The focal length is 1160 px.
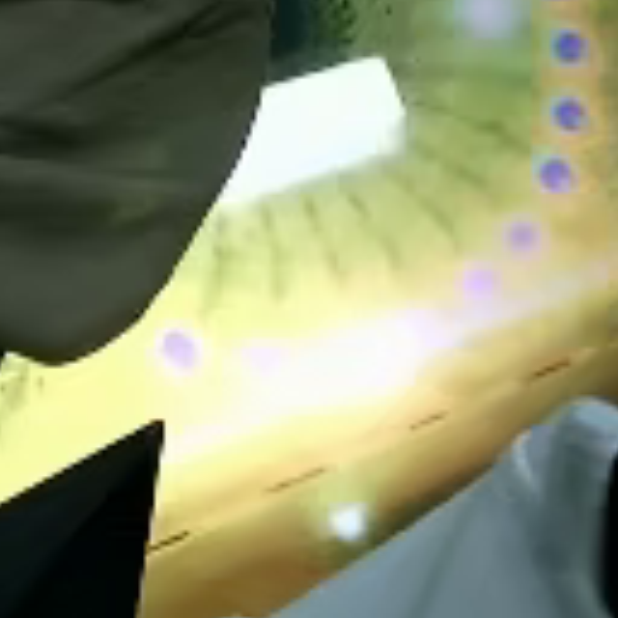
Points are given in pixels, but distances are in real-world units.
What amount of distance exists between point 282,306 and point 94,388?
0.331 feet

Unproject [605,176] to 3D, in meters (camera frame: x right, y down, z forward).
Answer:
(0.166, -0.074, 0.645)

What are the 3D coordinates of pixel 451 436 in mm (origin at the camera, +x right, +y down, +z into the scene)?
(72, 65, 586)

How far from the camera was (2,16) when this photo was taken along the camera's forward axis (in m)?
0.566

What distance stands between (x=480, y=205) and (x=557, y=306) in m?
0.068

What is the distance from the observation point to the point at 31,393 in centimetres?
53.9

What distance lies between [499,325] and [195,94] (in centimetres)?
19.9

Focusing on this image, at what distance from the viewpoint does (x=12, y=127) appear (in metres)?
0.554

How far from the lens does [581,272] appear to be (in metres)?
0.627

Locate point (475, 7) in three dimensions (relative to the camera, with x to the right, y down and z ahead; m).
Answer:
(0.094, -0.171, 0.653)

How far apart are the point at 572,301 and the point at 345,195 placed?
0.446 ft

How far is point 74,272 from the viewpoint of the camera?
0.548 metres

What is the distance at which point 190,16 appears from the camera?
59.7 centimetres

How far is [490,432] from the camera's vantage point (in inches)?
23.31

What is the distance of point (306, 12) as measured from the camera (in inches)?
24.65

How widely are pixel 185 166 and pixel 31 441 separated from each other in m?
0.156

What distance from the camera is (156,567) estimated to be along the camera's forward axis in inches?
20.92

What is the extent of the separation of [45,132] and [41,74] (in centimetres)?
2.9
